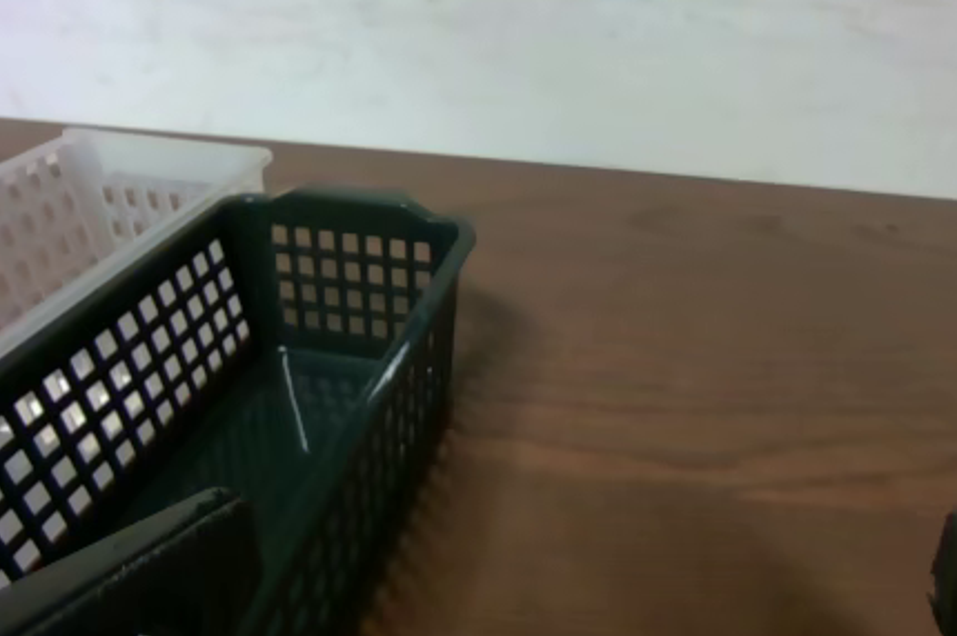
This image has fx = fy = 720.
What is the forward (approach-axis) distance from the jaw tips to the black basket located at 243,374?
24.3cm
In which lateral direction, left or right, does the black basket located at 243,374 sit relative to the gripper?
Left
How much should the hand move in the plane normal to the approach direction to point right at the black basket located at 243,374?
17.8cm to the left, then 11.9cm down
